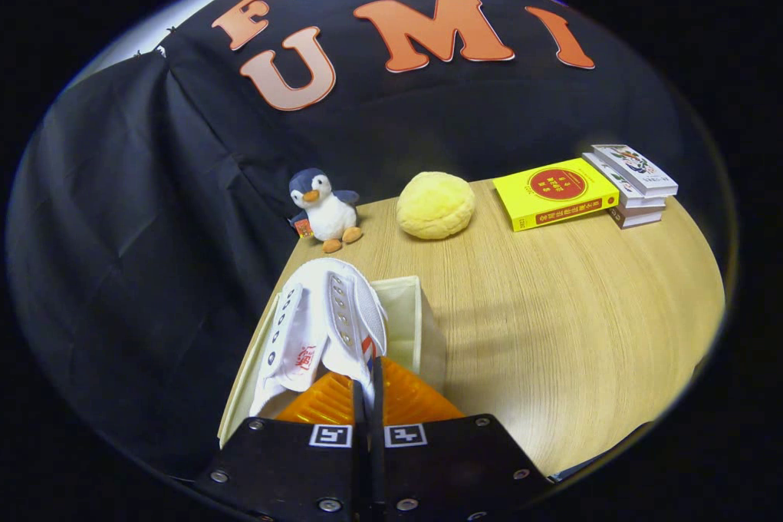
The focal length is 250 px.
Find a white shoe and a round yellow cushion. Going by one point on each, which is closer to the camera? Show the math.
White shoe: pixel (322, 326), depth ≈ 13.6 cm
Round yellow cushion: pixel (435, 205), depth ≈ 43.9 cm
Compare the depths: 13.6 < 43.9
Closer to the camera: white shoe
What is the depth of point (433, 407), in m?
0.09
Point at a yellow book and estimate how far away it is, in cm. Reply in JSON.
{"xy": [555, 192], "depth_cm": 38.8}
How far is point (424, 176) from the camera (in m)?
0.49
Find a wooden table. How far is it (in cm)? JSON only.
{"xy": [559, 315], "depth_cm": 28.0}
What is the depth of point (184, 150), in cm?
65.6
